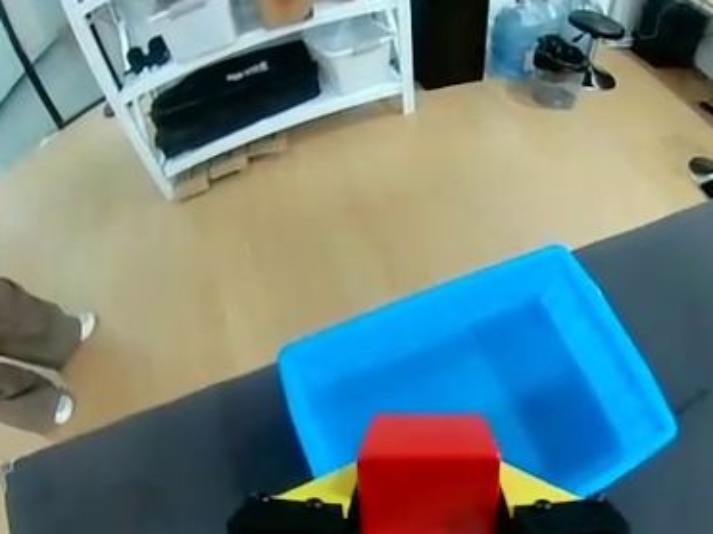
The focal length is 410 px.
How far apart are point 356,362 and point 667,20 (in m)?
2.727

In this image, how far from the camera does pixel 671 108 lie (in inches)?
63.07

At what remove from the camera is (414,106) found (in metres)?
1.703

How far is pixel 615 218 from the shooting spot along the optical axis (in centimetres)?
125.5

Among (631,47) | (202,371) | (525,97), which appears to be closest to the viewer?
(202,371)

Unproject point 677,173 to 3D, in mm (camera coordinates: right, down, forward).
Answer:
(1382, -468, 1345)

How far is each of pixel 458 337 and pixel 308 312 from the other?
93.3 cm

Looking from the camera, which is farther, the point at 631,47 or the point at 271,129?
the point at 631,47

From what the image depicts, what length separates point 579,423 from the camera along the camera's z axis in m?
0.261

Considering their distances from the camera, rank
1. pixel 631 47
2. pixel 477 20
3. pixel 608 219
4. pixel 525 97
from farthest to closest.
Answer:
pixel 631 47, pixel 525 97, pixel 477 20, pixel 608 219

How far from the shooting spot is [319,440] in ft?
0.748

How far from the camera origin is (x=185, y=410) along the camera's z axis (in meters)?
0.329

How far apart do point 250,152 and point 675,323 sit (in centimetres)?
160.8

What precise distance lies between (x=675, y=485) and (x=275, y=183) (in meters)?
1.542

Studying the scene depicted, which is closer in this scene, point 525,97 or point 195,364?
point 195,364

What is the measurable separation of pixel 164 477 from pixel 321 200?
1.240 meters

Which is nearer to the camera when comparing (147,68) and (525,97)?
(147,68)

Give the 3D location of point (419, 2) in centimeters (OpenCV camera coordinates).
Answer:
(21.0, -112.4, 143.3)

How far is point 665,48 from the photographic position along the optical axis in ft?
5.657

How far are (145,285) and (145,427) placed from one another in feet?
4.094

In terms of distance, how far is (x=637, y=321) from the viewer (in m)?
0.302

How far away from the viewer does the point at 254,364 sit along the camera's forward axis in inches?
45.32

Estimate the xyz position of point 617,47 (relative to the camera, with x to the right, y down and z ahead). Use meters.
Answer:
(1.590, -1.512, 1.944)
